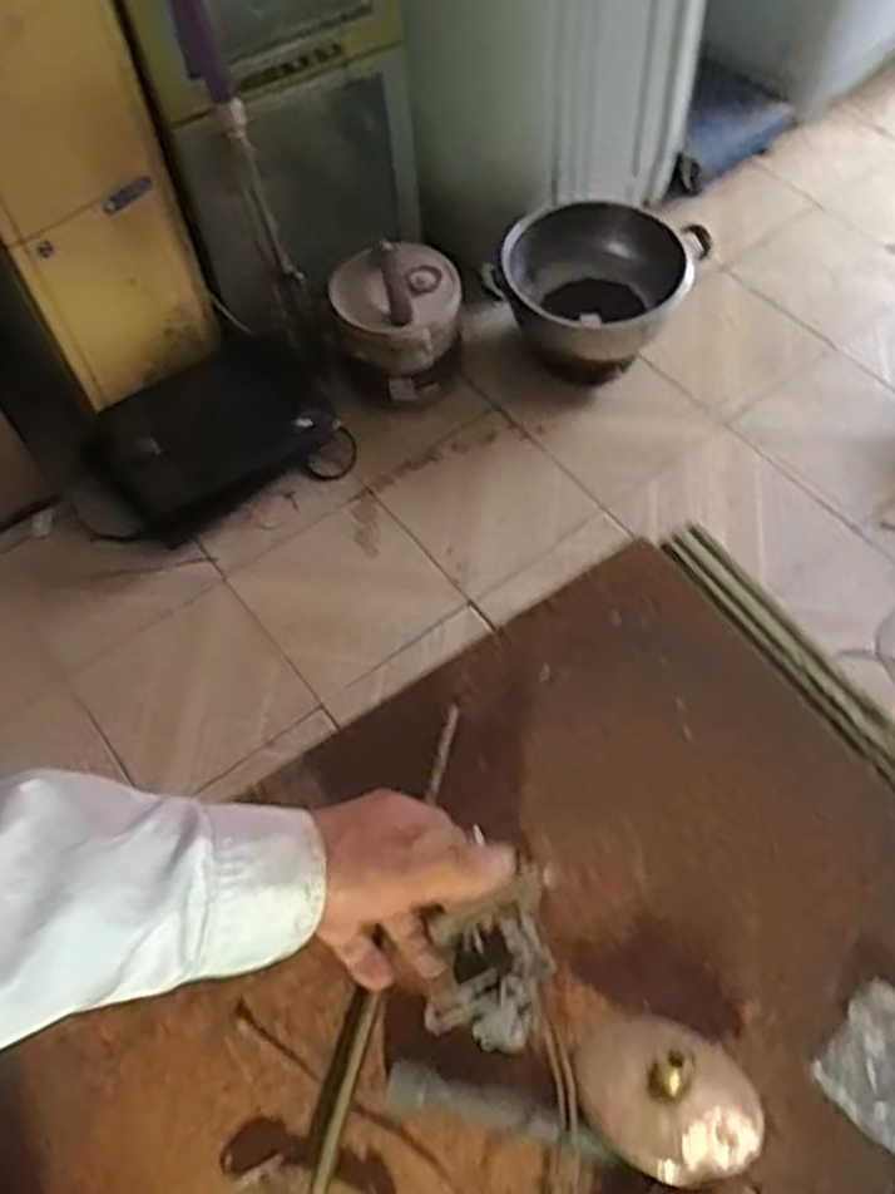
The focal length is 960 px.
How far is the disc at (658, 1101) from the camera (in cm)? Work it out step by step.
Edges: (580, 1101), (761, 1102)
True size: about 9.3 cm
Size in pixels = sqrt((761 - 580)^2 + (1102 - 1101)^2) = 181 px
Distance from the camera = focal length * true size / size in pixels = 960 * 9.3 / 181 = 49.3 cm
